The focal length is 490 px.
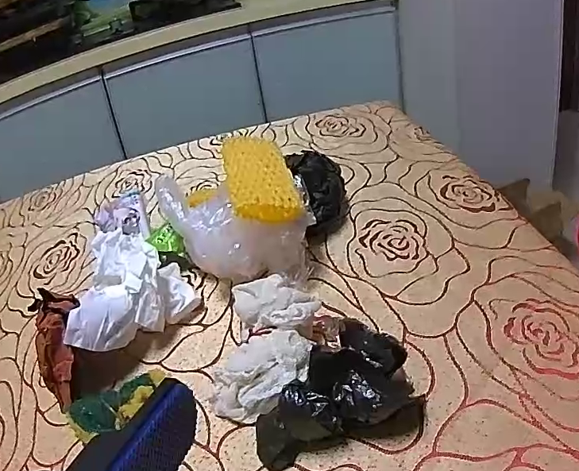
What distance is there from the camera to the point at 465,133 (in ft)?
3.54

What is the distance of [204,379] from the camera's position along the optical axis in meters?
0.30

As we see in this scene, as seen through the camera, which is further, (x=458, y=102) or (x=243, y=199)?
(x=458, y=102)

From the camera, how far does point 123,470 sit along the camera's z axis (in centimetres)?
8.0

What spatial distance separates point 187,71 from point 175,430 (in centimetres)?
110.3

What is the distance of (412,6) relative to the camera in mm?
1077

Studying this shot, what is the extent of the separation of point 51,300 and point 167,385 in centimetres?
23.7

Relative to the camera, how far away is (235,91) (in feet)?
3.78

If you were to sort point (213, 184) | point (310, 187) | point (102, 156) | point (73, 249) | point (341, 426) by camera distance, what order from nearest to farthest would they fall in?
point (341, 426), point (310, 187), point (73, 249), point (213, 184), point (102, 156)

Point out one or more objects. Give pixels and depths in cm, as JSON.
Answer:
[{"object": "trash", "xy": [337, 385], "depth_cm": 23.0}]

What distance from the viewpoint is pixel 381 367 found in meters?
0.23

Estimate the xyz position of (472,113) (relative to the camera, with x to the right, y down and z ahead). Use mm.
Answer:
(417, -287, 1057)

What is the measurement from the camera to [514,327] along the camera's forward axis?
276 millimetres

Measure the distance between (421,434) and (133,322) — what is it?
19.2 cm

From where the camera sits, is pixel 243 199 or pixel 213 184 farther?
pixel 213 184

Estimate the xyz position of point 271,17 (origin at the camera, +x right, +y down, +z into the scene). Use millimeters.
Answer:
(-61, -514, 1088)

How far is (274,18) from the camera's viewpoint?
109.0cm

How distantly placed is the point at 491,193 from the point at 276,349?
0.833ft
